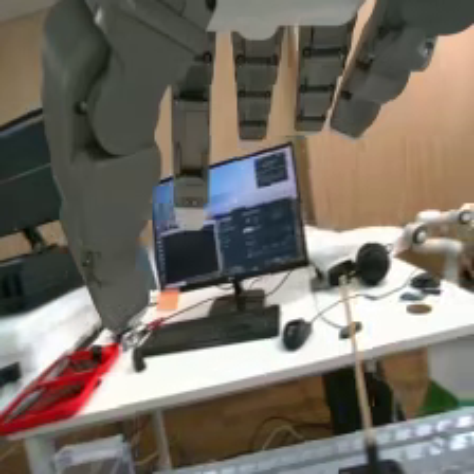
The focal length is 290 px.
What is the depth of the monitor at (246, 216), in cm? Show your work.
Real size ≈ 52.1 cm
Edges: (156, 237), (298, 204)
Size in the image = √((298 − 156)² + (237 − 204)²) = 146 px
Distance from the camera = focal length × real size / size in the image = 290 × 52.1 / 146 = 103.5 cm
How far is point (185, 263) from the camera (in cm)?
105.2
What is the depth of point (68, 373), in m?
0.83
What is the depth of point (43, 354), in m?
0.98
